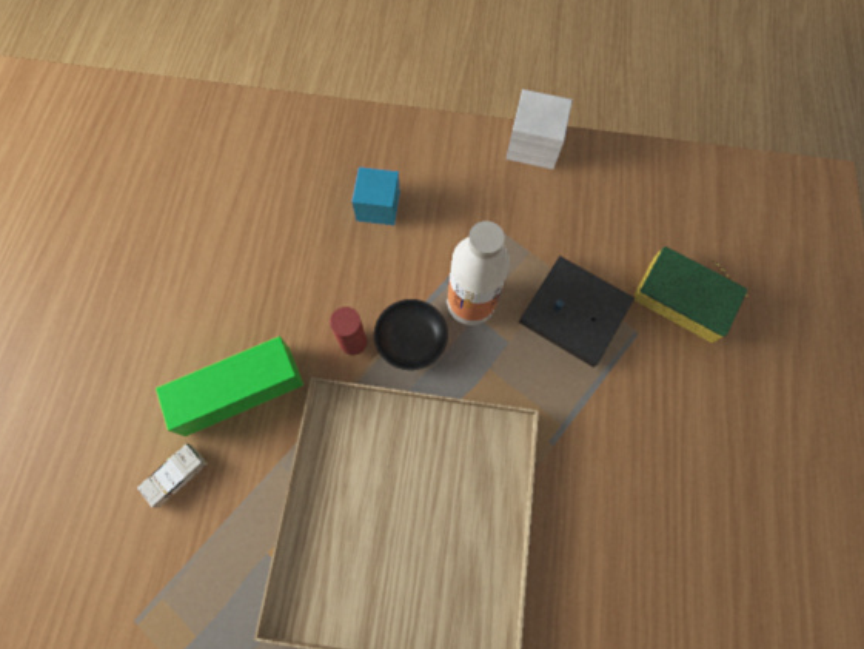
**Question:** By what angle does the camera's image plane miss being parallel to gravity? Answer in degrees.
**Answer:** 72 degrees

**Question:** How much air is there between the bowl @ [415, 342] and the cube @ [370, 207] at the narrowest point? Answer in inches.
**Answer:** 3.9 inches

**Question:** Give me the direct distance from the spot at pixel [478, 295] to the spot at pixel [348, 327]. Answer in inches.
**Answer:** 5.0 inches

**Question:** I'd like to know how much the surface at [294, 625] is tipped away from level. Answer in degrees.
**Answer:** 0 degrees

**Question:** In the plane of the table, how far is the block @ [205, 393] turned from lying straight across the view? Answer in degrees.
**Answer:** 25 degrees

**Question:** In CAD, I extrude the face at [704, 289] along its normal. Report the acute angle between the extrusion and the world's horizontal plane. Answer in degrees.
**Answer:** 90 degrees

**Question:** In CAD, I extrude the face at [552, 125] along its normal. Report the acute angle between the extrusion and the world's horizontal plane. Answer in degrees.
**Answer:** 90 degrees

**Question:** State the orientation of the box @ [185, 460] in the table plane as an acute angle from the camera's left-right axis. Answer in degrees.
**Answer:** 45 degrees

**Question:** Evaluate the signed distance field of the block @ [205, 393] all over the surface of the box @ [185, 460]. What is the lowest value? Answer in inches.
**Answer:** 0.4 inches

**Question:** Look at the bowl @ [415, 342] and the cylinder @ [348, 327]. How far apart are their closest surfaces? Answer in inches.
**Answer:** 0.3 inches

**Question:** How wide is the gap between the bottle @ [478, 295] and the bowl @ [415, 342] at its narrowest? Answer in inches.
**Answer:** 0.5 inches

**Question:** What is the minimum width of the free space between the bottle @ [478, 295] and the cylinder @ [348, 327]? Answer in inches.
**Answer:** 3.8 inches

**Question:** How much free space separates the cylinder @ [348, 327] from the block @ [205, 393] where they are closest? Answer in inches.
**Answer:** 2.0 inches

